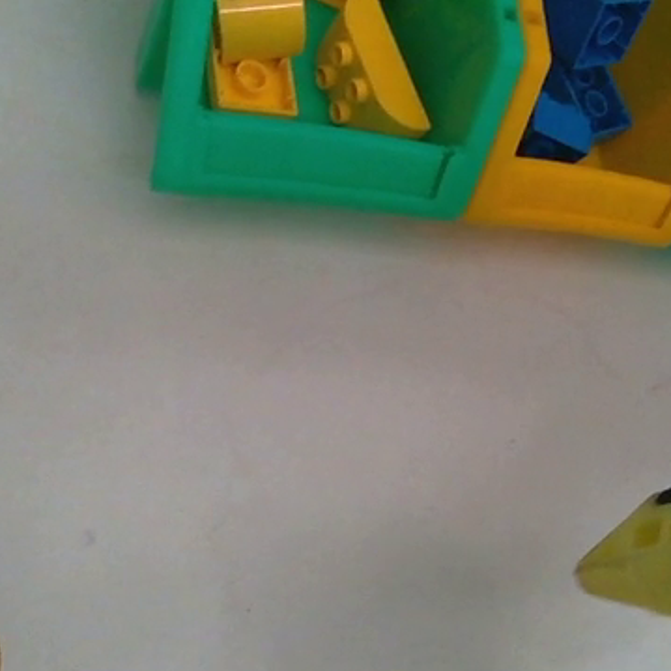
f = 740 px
Query: Along the approach vector, what's the offset from the TCP to the yellow lego near 361,73? Measure in inches.
Result: 9.2 inches
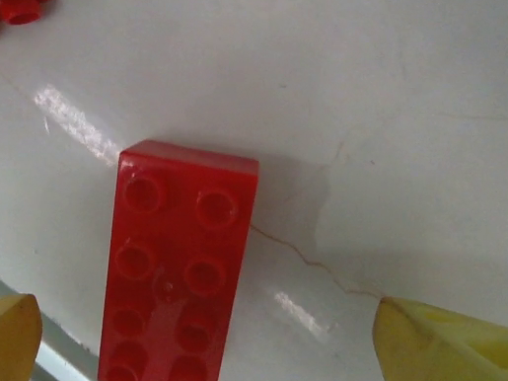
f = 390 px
Query: Along the approach vector, what's the offset from the TCP to the red lego near 183,200? Measure in inches.
Result: 0.2 inches
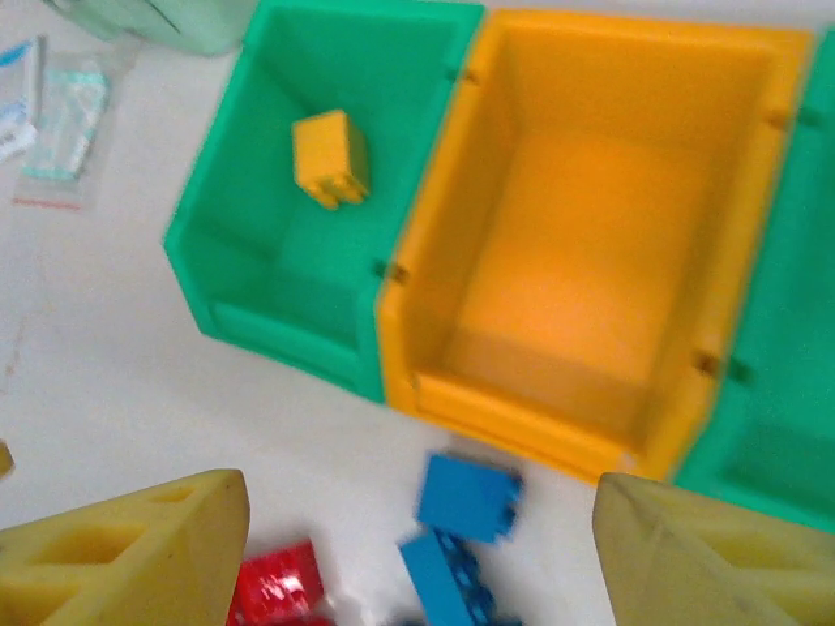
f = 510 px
Query: Along the approach vector, what's the offset from the TCP to the yellow lego near 329,146? Measure in inches.
Result: 8.7 inches
